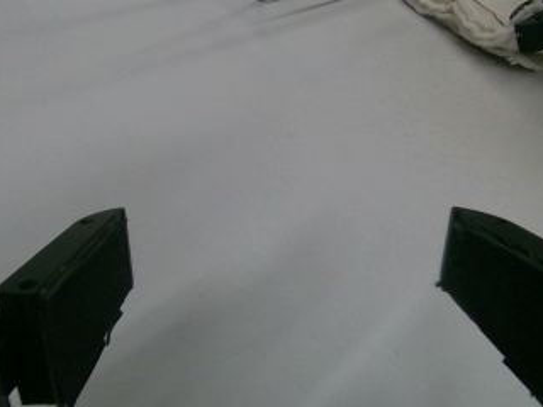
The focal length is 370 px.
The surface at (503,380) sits 133 mm from the camera.
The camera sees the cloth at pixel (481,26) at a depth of 272 mm.
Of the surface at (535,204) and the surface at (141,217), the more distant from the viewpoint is the surface at (535,204).
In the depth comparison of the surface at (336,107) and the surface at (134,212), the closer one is the surface at (134,212).
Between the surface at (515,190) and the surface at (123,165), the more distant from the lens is the surface at (515,190).
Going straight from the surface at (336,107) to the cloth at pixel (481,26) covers 148 mm.
